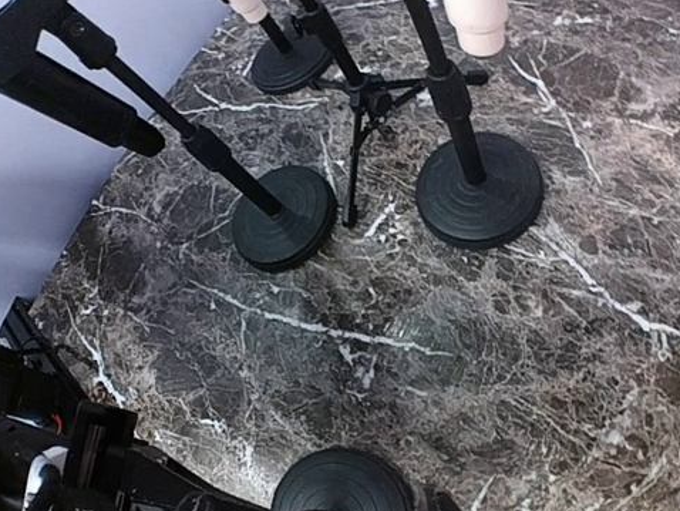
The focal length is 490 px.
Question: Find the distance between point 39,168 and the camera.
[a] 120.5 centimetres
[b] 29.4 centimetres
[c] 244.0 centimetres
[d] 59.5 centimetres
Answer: d

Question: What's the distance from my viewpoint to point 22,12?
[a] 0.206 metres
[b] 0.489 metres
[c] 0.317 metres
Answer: a

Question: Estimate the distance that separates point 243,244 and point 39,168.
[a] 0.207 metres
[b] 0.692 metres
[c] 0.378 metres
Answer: c

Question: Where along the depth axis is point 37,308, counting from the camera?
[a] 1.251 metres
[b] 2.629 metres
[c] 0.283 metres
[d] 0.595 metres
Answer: d

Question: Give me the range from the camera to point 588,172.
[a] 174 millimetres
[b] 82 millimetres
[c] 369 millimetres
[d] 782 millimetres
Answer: c

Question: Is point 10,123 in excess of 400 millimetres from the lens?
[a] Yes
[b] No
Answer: a

